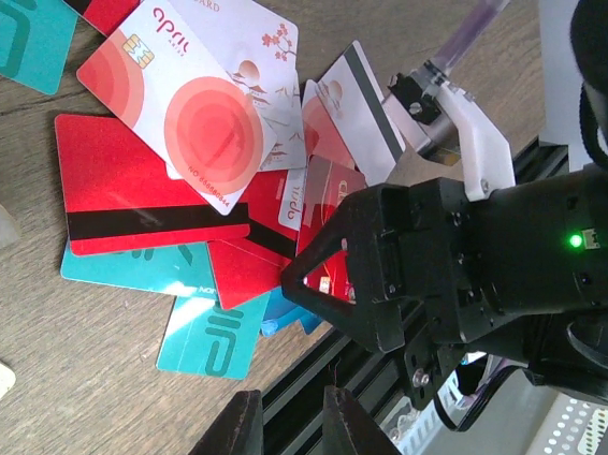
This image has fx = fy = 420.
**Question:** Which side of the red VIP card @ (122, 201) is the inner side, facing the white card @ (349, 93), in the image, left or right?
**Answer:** right

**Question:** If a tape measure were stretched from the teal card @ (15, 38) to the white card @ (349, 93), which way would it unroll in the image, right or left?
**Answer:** right

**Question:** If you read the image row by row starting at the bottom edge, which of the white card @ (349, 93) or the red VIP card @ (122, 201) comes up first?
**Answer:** the red VIP card

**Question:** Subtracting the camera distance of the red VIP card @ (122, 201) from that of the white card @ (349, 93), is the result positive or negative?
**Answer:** positive

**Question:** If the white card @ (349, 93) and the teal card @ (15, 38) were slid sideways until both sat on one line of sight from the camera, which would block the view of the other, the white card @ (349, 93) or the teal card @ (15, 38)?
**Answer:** the teal card

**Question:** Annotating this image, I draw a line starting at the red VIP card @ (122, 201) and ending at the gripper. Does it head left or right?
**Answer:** right

